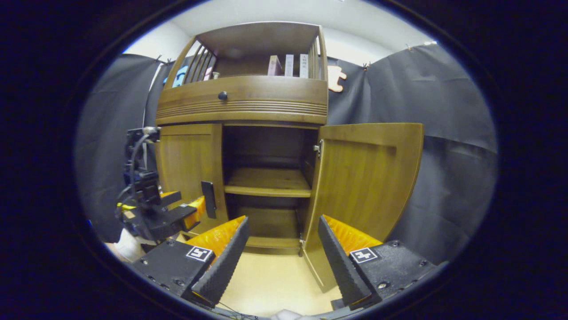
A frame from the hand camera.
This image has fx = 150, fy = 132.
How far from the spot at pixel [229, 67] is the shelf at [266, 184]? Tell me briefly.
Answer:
roughly 860 mm
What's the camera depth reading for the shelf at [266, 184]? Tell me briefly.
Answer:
Looks like 479 mm.
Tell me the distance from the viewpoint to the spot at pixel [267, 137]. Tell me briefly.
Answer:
That's 739 mm.
